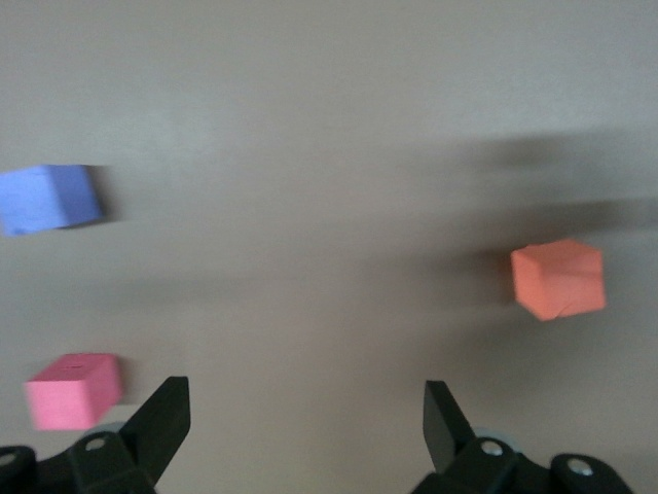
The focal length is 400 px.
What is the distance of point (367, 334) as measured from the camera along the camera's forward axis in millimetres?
462

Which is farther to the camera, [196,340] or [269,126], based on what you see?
[196,340]

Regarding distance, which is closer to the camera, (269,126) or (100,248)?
(269,126)

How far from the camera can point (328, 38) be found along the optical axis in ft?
1.284

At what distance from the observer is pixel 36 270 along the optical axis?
451 mm

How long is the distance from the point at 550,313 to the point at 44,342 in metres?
0.566

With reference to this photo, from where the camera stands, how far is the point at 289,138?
1.358 ft

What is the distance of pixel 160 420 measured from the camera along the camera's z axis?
0.125 meters

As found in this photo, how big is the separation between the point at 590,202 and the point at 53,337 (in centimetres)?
62.9

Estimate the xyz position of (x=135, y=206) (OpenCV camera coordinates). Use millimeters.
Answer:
(-215, -49, 433)

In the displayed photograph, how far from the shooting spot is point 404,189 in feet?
1.392

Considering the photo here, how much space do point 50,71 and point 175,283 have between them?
0.819 feet

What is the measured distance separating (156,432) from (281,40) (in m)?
0.378

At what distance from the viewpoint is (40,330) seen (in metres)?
0.469

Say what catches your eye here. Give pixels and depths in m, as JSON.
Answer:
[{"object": "orange block", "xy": [558, 279], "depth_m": 0.382}, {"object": "pinkish-red cube", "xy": [73, 389], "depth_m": 0.420}, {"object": "purple-blue cube", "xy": [49, 199], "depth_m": 0.374}]

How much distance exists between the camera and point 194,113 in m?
0.410

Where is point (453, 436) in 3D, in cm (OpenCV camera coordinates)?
(3.5, 5.4, 11.5)

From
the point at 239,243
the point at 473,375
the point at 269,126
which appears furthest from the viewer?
the point at 473,375
